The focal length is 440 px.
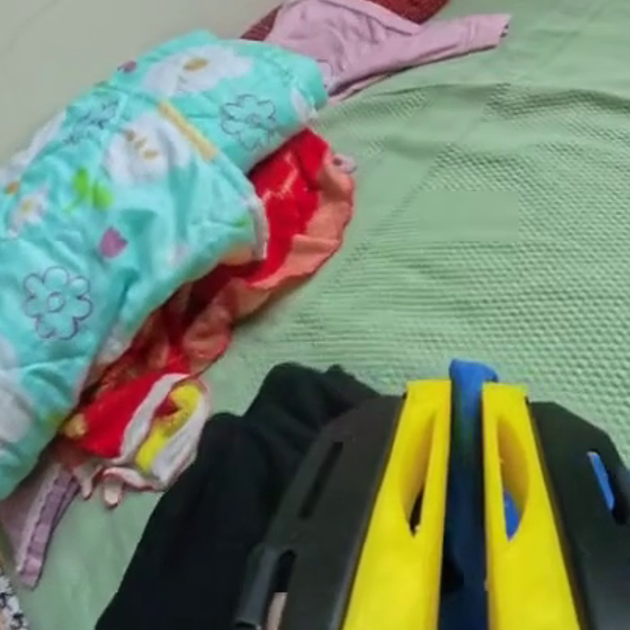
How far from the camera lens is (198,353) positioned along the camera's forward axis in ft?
1.393

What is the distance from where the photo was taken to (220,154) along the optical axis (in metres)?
0.383

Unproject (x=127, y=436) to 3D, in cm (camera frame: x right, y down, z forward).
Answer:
(-18.0, 10.2, 39.5)

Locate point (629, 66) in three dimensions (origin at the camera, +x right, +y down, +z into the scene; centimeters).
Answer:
(32.1, -30.6, 37.8)

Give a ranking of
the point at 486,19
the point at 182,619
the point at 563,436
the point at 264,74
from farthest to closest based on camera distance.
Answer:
the point at 486,19 → the point at 264,74 → the point at 182,619 → the point at 563,436

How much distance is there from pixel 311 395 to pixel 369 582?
0.729 ft

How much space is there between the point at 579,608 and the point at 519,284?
28.3 cm

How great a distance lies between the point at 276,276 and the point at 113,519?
0.282 m

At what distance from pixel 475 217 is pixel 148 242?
0.272 metres

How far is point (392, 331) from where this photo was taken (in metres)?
0.336

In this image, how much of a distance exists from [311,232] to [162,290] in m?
0.157

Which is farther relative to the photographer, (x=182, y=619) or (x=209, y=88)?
(x=209, y=88)

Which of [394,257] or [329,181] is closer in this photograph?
[394,257]

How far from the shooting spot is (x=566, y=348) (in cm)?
25.2

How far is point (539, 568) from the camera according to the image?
5.7cm

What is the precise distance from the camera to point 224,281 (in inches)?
16.61

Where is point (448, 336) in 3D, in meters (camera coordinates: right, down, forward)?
(0.096, 0.014, 0.308)

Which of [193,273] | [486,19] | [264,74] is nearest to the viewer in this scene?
[193,273]

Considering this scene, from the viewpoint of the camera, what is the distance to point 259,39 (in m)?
0.605

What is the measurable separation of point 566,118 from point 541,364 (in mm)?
278

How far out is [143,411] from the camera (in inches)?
15.60

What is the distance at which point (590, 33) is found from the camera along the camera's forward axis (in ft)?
1.464
